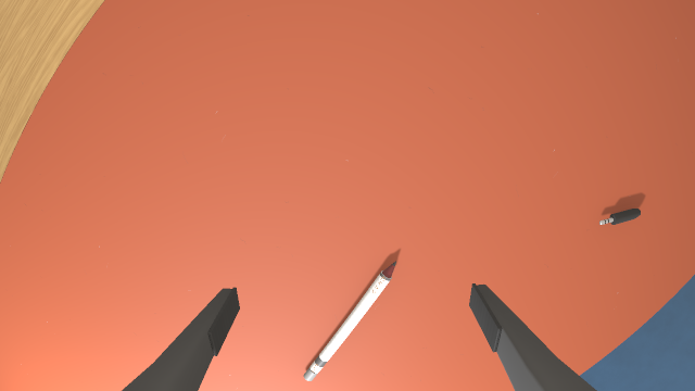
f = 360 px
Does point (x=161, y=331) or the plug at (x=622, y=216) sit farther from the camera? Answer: point (x=161, y=331)
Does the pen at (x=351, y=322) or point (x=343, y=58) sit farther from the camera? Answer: pen at (x=351, y=322)
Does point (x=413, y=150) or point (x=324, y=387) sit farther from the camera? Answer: point (x=324, y=387)
